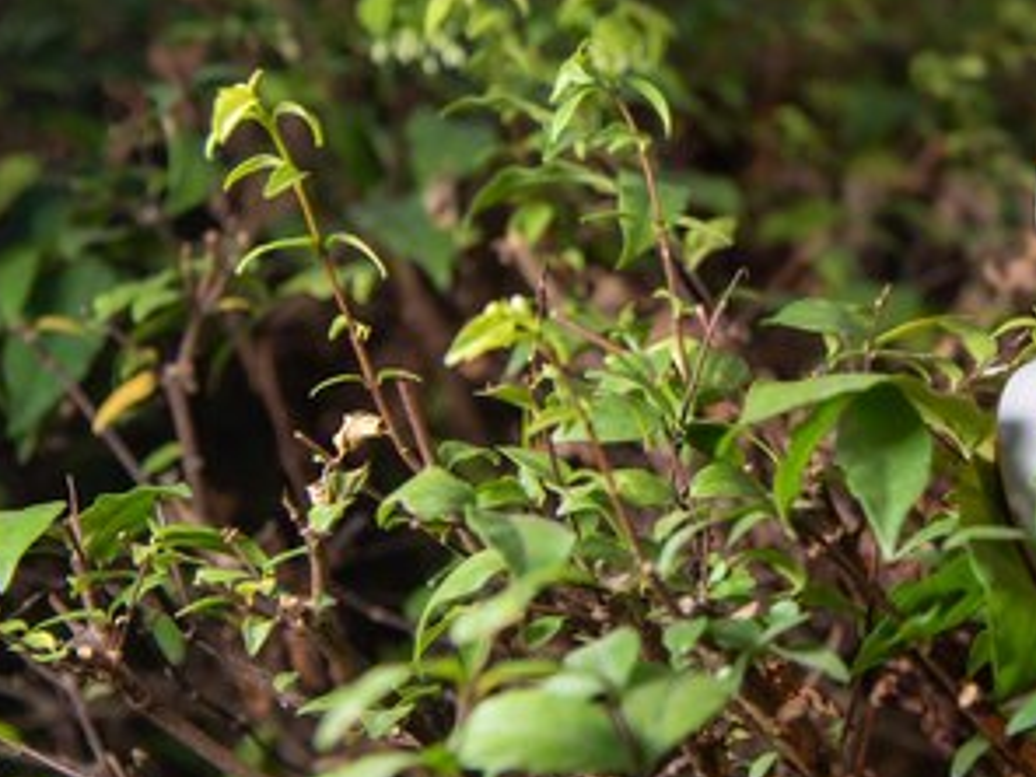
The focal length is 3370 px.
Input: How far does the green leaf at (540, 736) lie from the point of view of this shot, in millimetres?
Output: Roughly 575 millimetres from the viewpoint.
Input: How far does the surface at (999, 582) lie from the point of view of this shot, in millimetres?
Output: Roughly 655 millimetres from the viewpoint.
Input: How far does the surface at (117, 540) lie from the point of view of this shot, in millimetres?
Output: Roughly 702 millimetres from the viewpoint.
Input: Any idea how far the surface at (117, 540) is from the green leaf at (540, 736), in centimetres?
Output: Somewhere around 16.6 centimetres.
